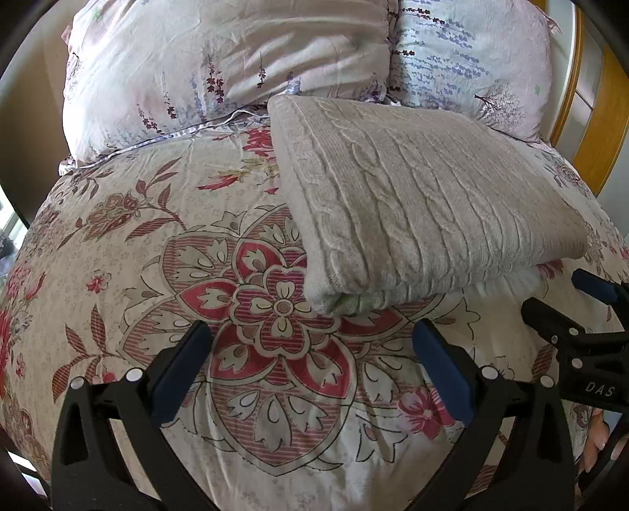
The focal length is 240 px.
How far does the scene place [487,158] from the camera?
0.446ft

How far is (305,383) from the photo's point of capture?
9.6 centimetres

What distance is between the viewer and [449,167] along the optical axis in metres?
0.117

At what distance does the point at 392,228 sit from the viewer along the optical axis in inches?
3.91

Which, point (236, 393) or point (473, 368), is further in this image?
point (236, 393)

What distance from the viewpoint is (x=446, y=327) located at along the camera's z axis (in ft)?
0.366

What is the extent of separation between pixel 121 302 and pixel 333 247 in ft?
0.449

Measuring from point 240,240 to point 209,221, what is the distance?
0.112ft

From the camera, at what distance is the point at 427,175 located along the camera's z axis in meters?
0.113

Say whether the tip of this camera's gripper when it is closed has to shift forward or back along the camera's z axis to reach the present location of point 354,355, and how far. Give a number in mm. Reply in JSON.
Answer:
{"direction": "back", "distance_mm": 27}

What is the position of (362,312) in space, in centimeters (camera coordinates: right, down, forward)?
(2.4, 2.7, 11.4)

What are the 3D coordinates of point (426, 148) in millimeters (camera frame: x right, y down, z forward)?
(69, -66, 124)

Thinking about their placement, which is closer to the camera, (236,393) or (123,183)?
(236,393)

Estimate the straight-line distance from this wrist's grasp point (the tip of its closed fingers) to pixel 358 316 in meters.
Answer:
0.027

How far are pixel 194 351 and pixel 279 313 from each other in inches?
1.81

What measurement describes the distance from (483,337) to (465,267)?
0.152ft

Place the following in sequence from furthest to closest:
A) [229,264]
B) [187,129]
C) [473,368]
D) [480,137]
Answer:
[187,129] > [480,137] > [229,264] > [473,368]

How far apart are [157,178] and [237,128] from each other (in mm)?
114

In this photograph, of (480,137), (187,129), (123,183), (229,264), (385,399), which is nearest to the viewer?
(385,399)

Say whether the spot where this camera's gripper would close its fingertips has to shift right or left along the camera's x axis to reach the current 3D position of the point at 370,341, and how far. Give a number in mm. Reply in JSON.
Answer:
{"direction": "right", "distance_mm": 27}

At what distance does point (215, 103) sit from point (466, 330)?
327 mm

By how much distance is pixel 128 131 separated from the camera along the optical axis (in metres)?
0.217

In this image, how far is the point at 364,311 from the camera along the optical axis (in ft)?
0.373

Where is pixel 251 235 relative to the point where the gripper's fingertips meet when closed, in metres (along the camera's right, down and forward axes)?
(-0.039, -0.048, 0.019)

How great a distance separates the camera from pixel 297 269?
5.25 inches

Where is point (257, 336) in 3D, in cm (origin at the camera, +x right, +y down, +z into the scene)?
(-2.7, 3.8, 11.0)

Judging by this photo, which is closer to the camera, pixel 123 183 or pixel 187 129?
pixel 123 183
